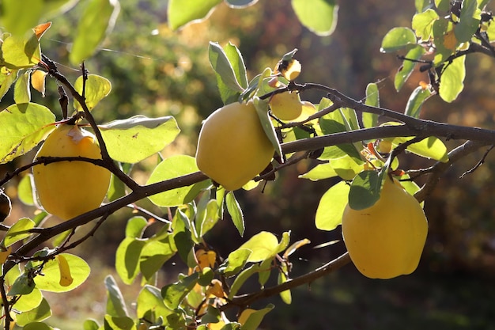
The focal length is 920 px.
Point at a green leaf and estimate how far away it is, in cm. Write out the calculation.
Position in the image: (138, 137)
Edge pixels: (105, 143), (179, 129)
Apparent size = √((179 - 105)² + (143 - 129)²) = 75 px
True size ≈ 7.2 cm
Distance from the camera = focal length × true size / apparent size = 920 × 7.2 / 75 = 88.3 cm
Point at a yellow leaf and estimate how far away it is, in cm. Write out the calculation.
Position in the image: (64, 271)
Edge pixels: (59, 254), (67, 286)
Apparent size = √((67 - 59)² + (286 - 254)²) = 33 px
True size ≈ 3.2 cm
Distance from the camera = focal length × true size / apparent size = 920 × 3.2 / 33 = 89.2 cm
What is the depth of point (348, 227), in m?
0.866
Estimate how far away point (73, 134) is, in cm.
86.6
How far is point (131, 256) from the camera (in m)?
1.087
